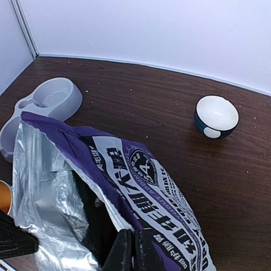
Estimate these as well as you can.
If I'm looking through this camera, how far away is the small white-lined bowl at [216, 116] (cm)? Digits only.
47.3
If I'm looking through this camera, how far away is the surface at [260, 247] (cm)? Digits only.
29.9
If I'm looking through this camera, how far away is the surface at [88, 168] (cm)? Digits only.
13.5
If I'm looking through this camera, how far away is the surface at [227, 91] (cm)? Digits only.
56.4
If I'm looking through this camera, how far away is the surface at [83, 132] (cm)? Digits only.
17.7
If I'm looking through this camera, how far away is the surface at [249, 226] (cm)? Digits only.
33.0
